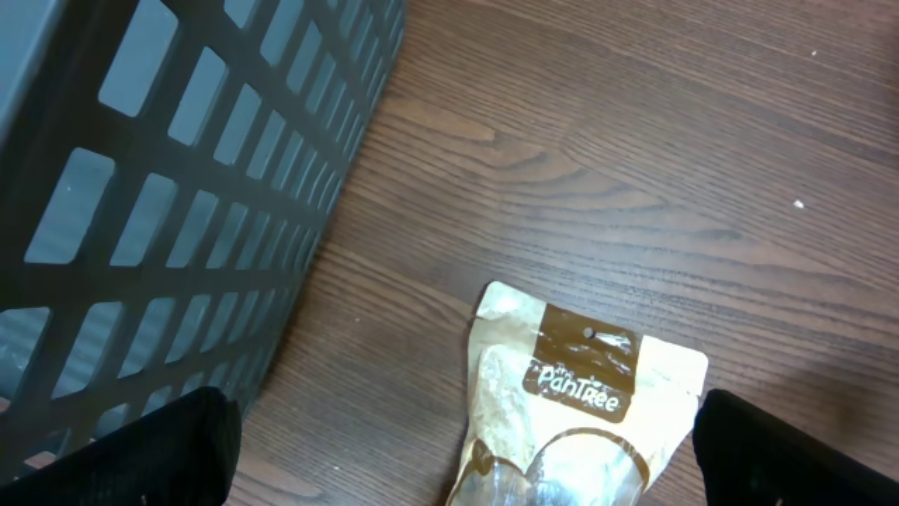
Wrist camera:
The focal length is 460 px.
### is it lined up with the dark grey slatted basket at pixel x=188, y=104 within 1.9 inches or not
Answer yes or no.
no

### From the fingertips, how far forward (along the gripper axis) is the dark grey slatted basket in inches?
2.3 inches

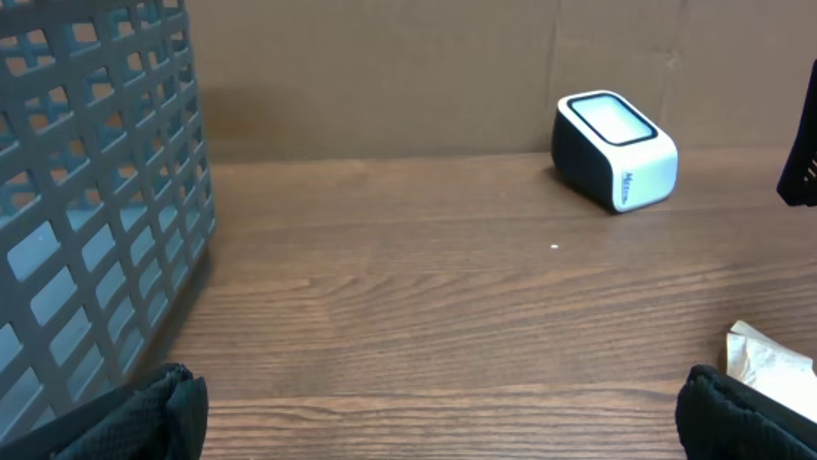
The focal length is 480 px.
### From the fingertips, how far forward (along the gripper axis) is the basket at pixel x=85, y=205 in inches?
5.4 inches

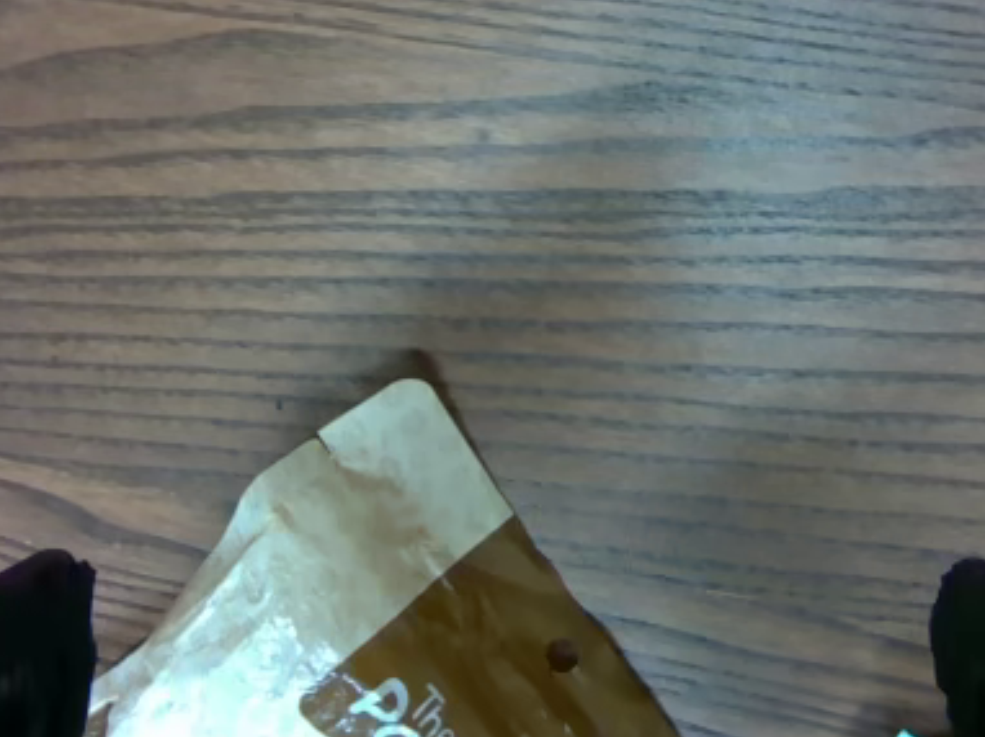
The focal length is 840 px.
### From the fingertips, how far forward (along the gripper axis) is the snack bag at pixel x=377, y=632 in inches?
2.5 inches

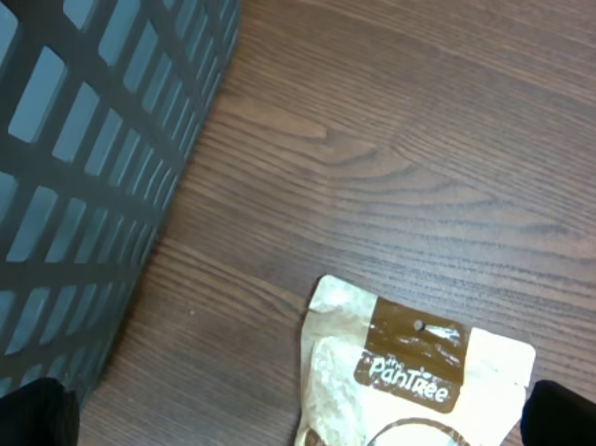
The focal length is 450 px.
### From the fingertips, how far forward (along the gripper axis) is the snack pouch in inches?
6.3 inches

